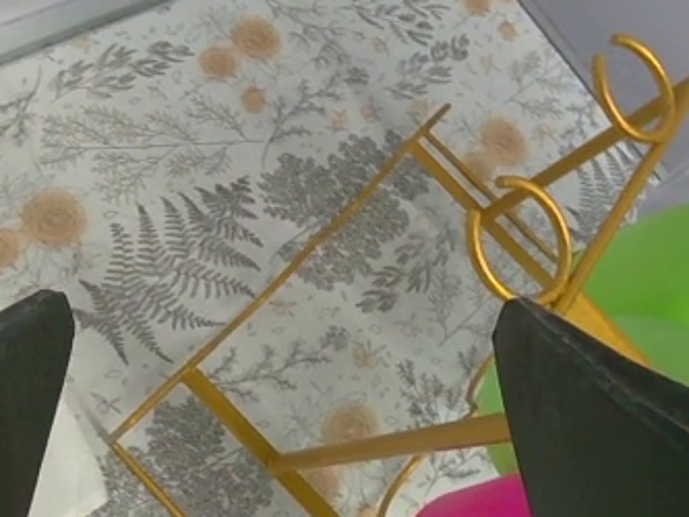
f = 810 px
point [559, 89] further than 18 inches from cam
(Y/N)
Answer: Y.
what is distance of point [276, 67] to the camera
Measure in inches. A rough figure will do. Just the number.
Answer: 24
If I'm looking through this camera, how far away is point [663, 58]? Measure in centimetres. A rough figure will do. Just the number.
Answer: 74
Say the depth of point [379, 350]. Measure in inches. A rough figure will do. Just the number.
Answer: 22
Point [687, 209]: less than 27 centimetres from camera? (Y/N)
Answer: N.
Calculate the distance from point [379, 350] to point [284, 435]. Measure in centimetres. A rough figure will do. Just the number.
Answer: 9
